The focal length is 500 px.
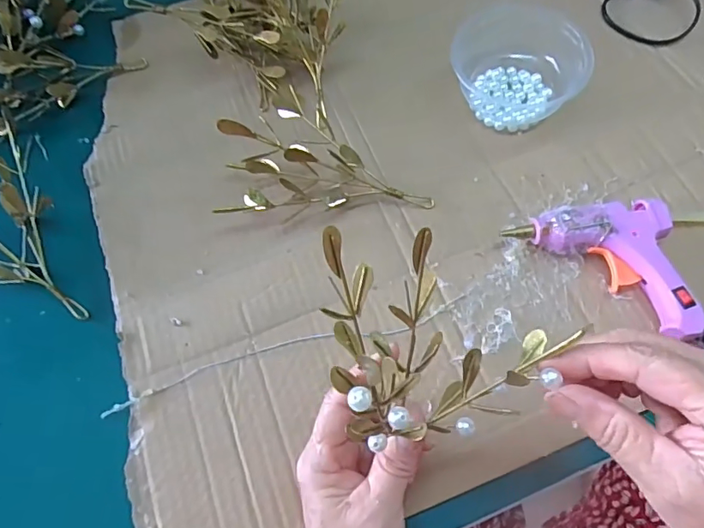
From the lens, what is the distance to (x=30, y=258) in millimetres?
381

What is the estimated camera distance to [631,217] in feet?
1.19

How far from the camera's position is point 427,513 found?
1.030 ft

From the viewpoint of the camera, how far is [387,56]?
483 millimetres

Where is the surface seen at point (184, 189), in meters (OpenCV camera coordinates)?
(-0.136, -0.061, 0.416)

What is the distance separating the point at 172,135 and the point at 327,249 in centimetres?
27.4

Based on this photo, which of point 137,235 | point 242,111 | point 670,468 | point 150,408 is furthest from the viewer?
point 242,111

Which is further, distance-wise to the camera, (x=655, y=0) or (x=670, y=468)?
(x=655, y=0)

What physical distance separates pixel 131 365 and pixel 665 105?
48.6 centimetres

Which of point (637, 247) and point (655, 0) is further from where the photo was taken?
point (655, 0)

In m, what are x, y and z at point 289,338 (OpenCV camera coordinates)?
(-0.045, 0.053, 0.362)

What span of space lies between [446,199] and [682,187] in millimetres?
192

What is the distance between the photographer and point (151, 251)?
0.40 metres

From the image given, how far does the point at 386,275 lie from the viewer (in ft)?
1.23

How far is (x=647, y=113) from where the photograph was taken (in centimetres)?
43.1

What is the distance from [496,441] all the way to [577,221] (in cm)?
16.7

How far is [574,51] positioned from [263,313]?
326mm

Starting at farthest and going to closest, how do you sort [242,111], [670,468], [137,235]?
1. [242,111]
2. [137,235]
3. [670,468]

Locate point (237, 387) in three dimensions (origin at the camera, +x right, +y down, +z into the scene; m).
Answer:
(-0.079, 0.085, 0.350)

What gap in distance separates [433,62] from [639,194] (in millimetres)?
220

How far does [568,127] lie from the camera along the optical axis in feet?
1.42

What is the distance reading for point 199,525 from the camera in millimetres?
317

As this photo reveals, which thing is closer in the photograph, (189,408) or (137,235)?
(189,408)
